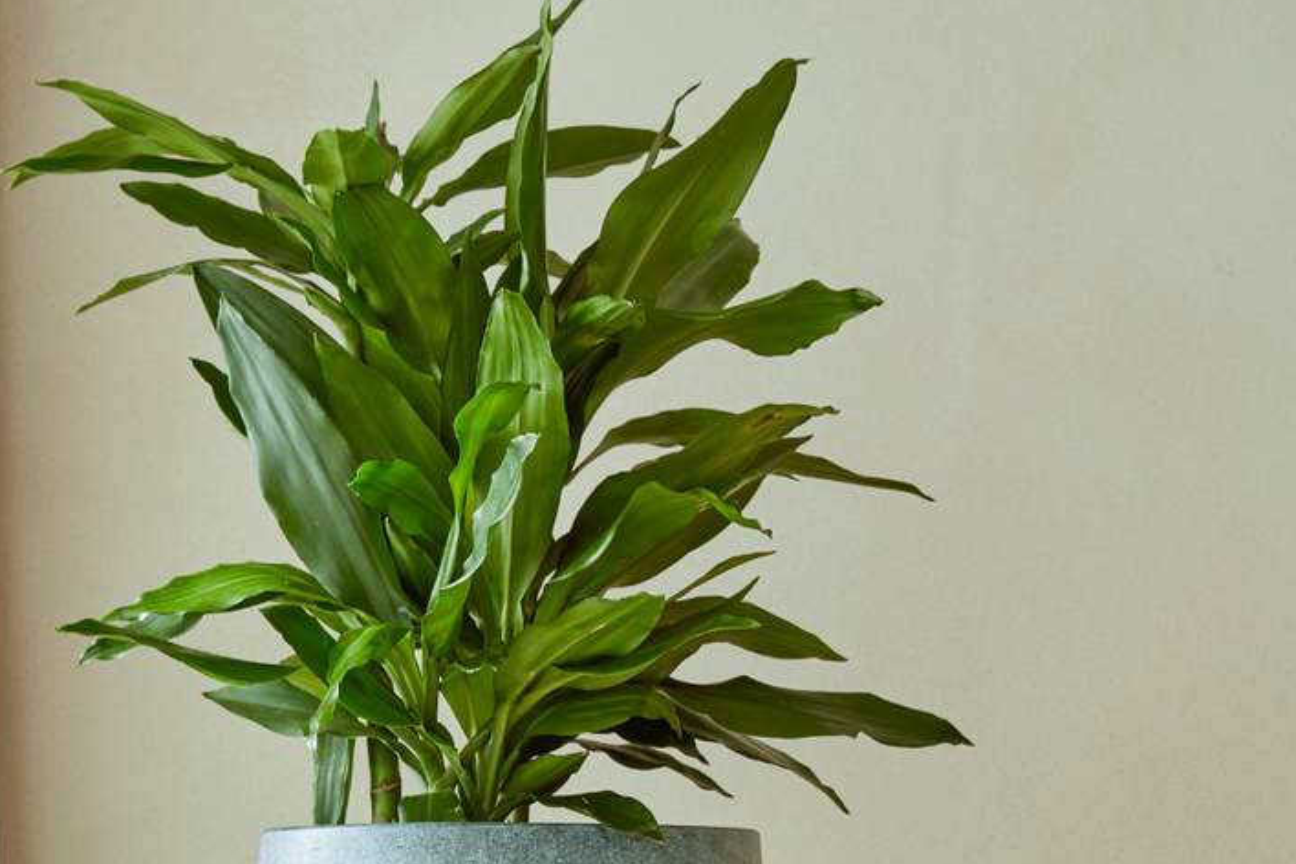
How long does the pot rim measure from end to end, in m? Tell me briefly.
close to 0.28 metres
The dracaena plant at column 487, row 447 less wide than 0.8 metres? Write 1 for yes and 0 for no.
1
Any idea how far the dracaena plant at column 487, row 447 is from the potted plant at column 484, row 687, in m? Tell me briefly.
Looks like 0.14 metres.
